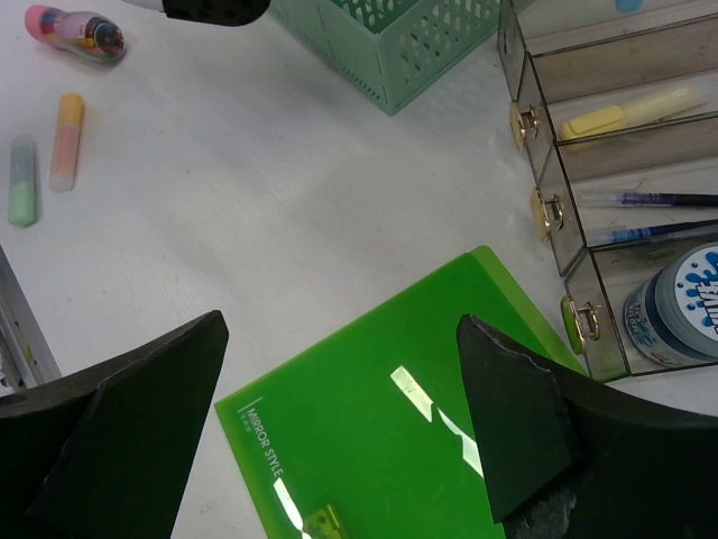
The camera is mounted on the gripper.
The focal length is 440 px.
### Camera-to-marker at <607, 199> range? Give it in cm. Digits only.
33.6

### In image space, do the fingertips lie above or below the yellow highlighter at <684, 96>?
below

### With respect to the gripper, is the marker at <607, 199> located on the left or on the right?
right

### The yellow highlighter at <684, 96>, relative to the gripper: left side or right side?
right

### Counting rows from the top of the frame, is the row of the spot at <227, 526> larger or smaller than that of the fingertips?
larger

